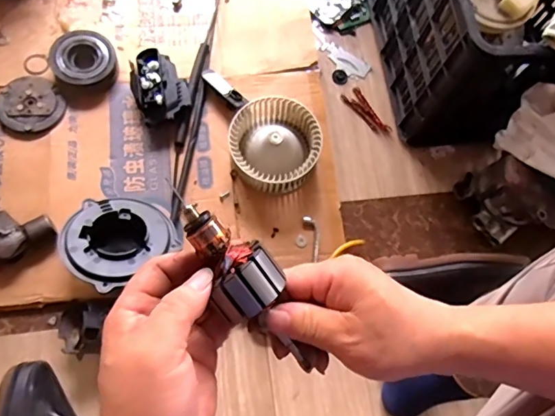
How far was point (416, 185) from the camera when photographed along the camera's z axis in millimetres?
843

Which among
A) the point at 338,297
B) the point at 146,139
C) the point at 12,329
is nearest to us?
the point at 338,297

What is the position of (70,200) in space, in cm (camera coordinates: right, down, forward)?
(-32.7, -1.2, 75.2)

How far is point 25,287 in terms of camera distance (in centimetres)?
70.5

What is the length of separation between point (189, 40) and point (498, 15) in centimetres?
51.6

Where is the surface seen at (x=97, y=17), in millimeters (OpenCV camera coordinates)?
(-330, -349, 871)

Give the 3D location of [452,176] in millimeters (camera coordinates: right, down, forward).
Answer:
(324, -58, 873)

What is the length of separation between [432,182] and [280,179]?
0.991 feet

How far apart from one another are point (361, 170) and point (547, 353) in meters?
0.582

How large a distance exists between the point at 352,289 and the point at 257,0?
73.8cm

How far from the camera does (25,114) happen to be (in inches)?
30.66

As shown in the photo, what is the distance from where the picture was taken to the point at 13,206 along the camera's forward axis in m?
0.738

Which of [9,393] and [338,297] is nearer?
[338,297]

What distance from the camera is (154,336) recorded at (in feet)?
0.817

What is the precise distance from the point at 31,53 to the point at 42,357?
0.513 metres

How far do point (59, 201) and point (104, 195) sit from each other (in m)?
0.070

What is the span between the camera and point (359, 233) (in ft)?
2.627

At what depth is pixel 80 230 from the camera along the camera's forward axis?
0.674 metres

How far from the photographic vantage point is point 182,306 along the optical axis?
26.5 centimetres

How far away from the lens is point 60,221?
0.746 metres

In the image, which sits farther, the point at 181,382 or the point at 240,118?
the point at 240,118

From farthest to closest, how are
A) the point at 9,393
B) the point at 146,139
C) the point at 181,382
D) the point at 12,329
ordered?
the point at 146,139 > the point at 12,329 > the point at 9,393 > the point at 181,382

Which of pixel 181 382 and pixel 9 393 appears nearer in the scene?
pixel 181 382
